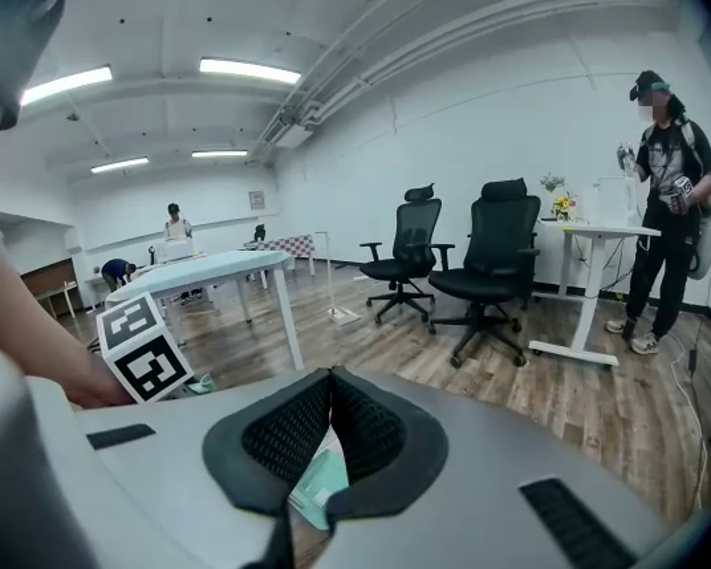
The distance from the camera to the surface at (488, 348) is 1.2 m.
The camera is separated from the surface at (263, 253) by 1.0 m.
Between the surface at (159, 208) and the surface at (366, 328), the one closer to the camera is the surface at (366, 328).
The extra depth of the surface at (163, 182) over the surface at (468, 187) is 1.1 m.
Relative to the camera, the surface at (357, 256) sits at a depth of 3.7 m.
